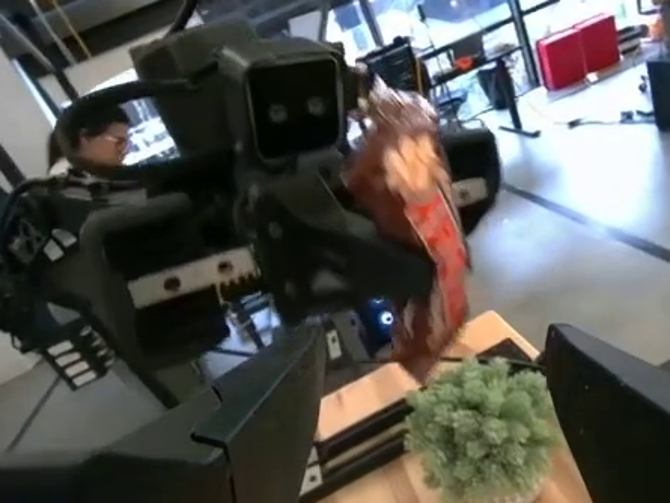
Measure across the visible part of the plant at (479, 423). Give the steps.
True size ≈ 12.6 cm
Edges: (467, 361), (494, 496)
Size in the image = √((494 - 467)² + (496 - 361)²) = 138 px
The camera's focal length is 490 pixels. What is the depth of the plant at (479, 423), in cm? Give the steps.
Distance = focal length × true size / size in the image = 490 × 12.6 / 138 = 44.7 cm
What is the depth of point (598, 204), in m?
2.857
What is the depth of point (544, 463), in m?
0.434
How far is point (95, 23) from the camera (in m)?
3.616
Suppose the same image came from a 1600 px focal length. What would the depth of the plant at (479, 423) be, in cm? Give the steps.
Distance = focal length × true size / size in the image = 1600 × 12.6 / 138 = 146.1 cm
